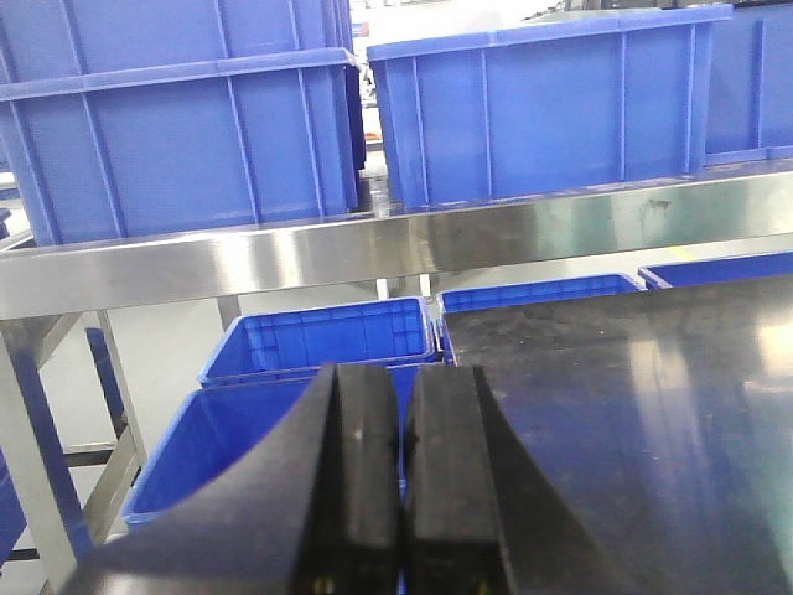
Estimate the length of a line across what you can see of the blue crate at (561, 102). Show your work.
Physical size ≈ 32.3 cm
Opposite edges: (383, 126), (707, 83)
Size in the image = √((707 − 383)² + (126 − 83)²) = 327 px
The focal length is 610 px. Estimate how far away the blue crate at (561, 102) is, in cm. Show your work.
Depth = focal length × physical size / size in the image = 610 × 32.3 / 327 = 60.3 cm
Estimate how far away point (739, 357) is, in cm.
46.2
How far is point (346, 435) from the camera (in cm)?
10.0
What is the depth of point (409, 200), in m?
0.633
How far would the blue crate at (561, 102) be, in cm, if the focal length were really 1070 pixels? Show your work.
Depth = focal length × physical size / size in the image = 1070 × 32.3 / 327 = 105.7 cm
